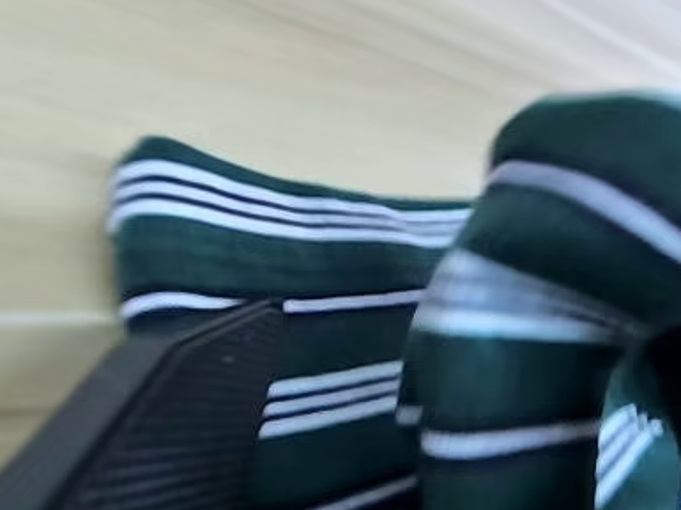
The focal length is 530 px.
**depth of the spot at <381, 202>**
5.4 inches

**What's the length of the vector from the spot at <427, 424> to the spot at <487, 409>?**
0.4 inches

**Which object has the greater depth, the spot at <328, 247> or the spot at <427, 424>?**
the spot at <328, 247>

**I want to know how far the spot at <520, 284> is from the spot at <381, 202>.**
2.8 inches

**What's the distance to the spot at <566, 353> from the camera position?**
2.7 inches

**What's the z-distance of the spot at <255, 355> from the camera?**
3.3 inches

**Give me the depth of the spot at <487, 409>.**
2.7 inches

